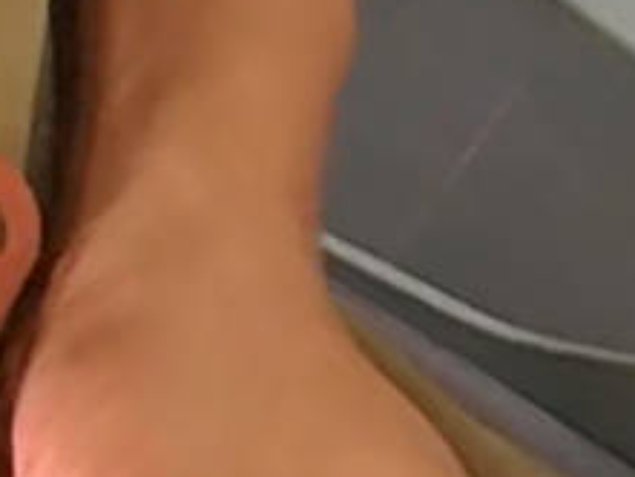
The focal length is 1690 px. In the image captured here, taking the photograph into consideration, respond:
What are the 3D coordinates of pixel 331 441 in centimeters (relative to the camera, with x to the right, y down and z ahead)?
(0.2, 2.7, 22.4)

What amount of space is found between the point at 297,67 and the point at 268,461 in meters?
0.078

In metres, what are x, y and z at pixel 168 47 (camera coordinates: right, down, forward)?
(-0.024, -0.031, 0.273)

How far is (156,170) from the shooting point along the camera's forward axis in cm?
25.3

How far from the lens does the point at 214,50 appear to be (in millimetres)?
268

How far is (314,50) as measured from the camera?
27.5 cm

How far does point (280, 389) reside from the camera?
226 mm

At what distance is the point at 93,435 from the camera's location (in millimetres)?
217

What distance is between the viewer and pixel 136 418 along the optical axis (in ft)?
0.710

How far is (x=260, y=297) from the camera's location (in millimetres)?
235

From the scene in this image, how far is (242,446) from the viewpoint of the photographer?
0.217 metres

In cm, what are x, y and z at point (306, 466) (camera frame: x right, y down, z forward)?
(-0.2, 3.0, 22.0)

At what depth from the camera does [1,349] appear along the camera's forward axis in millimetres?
247
